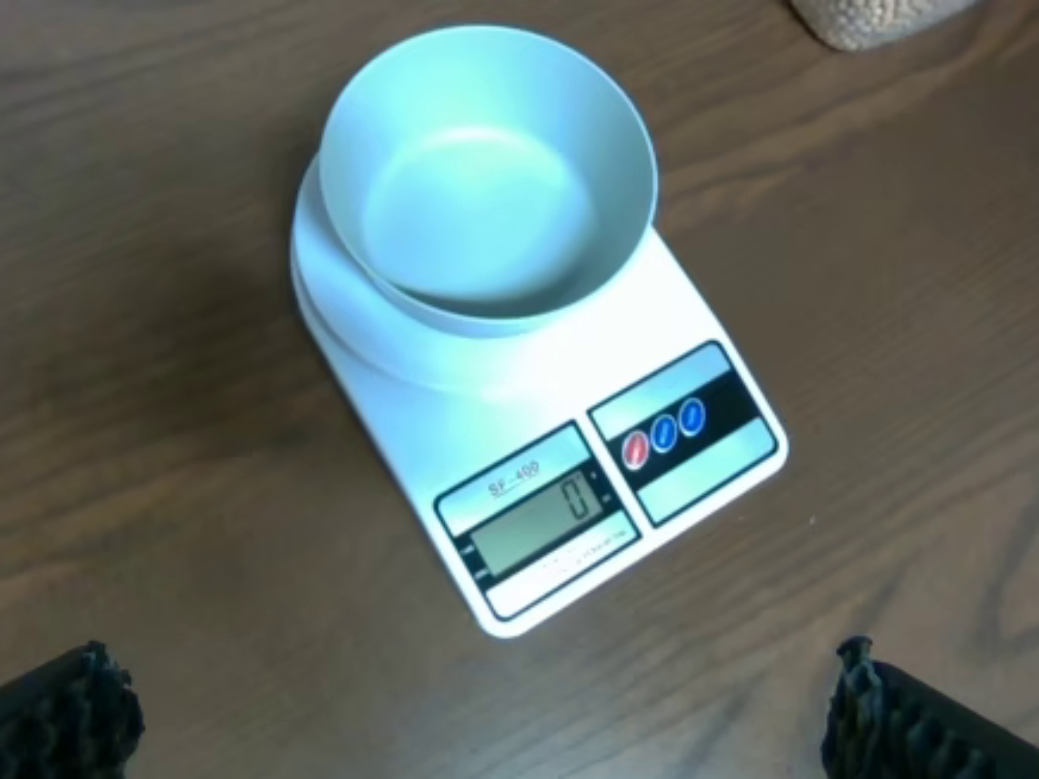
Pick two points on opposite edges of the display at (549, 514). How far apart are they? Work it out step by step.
Actual size: about 5.2 cm
Endpoints: (481, 556), (591, 489)
Size in pixels = sqrt((591 - 481)^2 + (556 - 489)^2) = 129 px
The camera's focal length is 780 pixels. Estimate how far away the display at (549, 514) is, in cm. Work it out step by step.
Depth = focal length * actual size / size in pixels = 780 * 5.2 / 129 = 31.4 cm
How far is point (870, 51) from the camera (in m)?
0.410
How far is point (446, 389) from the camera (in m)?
0.302
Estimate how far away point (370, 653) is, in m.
0.305
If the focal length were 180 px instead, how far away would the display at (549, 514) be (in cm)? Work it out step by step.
Depth = focal length * actual size / size in pixels = 180 * 5.2 / 129 = 7.3 cm
